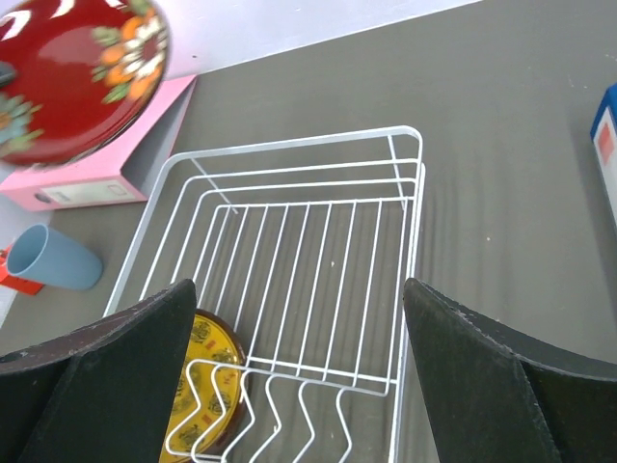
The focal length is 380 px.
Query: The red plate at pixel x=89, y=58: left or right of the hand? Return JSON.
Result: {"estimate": "left"}
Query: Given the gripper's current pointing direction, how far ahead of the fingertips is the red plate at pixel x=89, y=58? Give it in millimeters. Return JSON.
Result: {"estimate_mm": 198}
